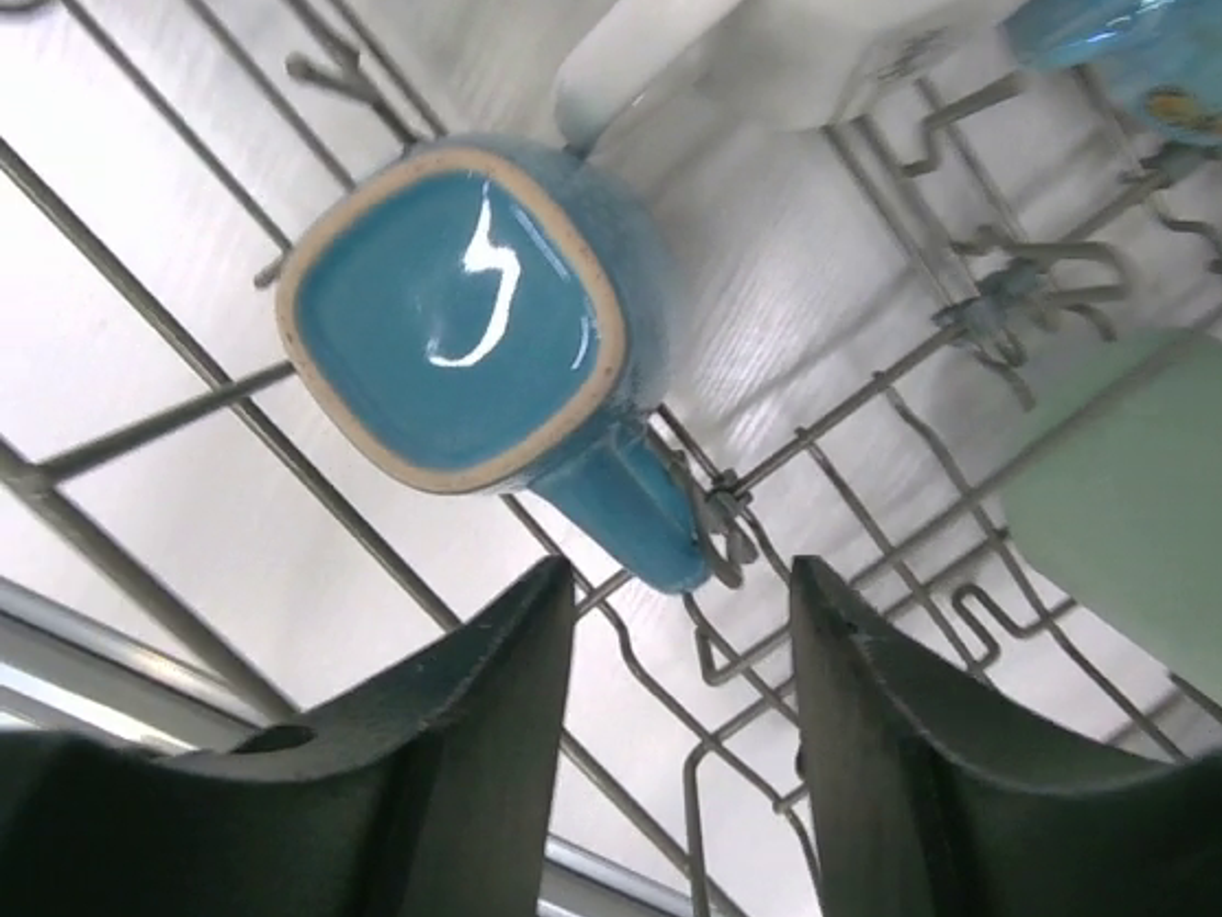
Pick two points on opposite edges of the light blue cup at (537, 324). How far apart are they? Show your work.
True size: about 6.6 cm
Edge pixels: (468, 490), (602, 172)
Size in pixels = sqrt((602 - 468)^2 + (490 - 172)^2) = 345 px
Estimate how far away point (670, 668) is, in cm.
33.8
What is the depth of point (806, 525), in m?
0.307
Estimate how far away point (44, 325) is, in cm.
28.1
